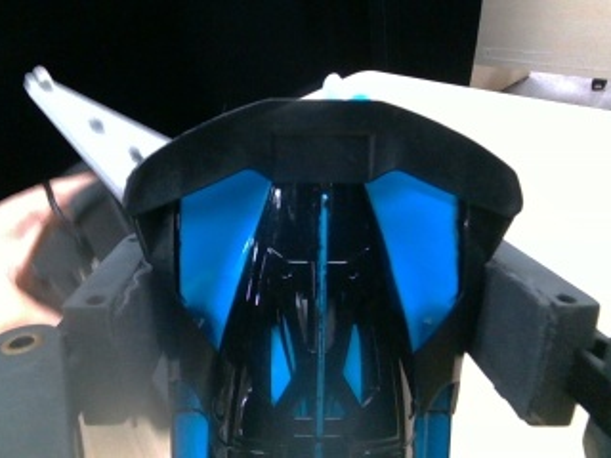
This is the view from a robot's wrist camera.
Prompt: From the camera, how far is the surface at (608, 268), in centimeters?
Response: 28.3 centimeters

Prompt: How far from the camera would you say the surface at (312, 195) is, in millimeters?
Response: 73 millimeters

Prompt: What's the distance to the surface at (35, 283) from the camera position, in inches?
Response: 6.1 inches

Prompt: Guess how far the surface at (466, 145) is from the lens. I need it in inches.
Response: 2.8 inches

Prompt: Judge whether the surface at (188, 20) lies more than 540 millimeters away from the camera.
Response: Yes

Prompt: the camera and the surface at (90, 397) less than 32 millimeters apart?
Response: No

